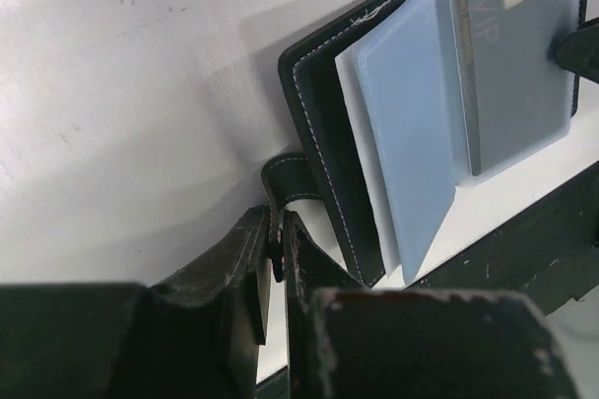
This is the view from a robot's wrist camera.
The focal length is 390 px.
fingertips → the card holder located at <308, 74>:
6 centimetres
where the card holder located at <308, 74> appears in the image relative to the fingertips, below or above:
above
